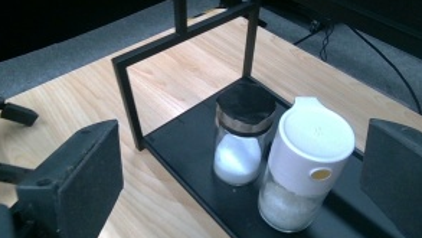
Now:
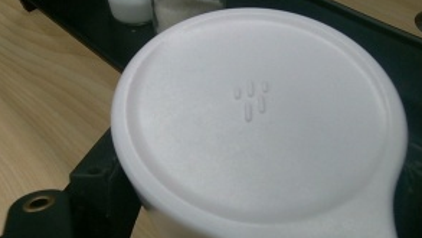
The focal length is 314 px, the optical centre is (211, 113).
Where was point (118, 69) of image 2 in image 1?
[224, 230]
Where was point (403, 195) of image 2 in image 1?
on the gripper
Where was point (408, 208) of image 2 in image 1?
on the gripper
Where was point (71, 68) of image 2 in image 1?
[180, 218]
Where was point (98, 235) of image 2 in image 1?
on the gripper
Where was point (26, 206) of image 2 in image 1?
on the gripper
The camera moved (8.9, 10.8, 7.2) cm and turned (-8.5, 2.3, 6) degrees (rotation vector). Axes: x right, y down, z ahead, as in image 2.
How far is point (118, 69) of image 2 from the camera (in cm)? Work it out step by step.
In image 1: (224, 230)
Lens distortion: small
Without the rotation = (224, 230) rotated by (8.5, -2.3, -6) degrees = (220, 178)
Disparity in y = 178 - 69 = 109 px
Pixels from centre = 178 - 113 = 65 px
Depth = (focal length * move down - pixels from centre * move ahead) / disparity = (314 * 10.8 - 65 * 7.2) / 109 = (3391.2 - 468) / 109 = 2923.2 / 109 = 26.8 cm
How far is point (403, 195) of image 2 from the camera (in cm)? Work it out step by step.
In image 1: it moves with the camera, so can't triangulate
Depth by eye: about 7.0 cm
